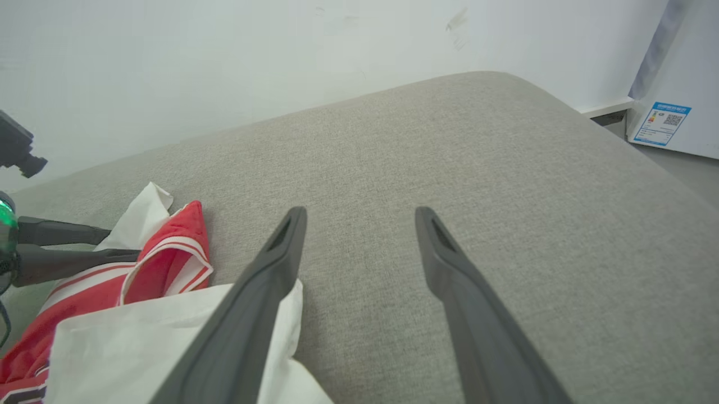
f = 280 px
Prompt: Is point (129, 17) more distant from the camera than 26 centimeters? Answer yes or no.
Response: yes

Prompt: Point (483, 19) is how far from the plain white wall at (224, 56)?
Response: 51.6 centimeters

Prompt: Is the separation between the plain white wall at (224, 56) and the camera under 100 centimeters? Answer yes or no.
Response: yes

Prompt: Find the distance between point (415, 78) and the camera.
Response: 59.7 centimeters

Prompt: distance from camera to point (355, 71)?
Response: 56.9 centimeters

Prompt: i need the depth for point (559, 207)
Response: 20.5 centimeters

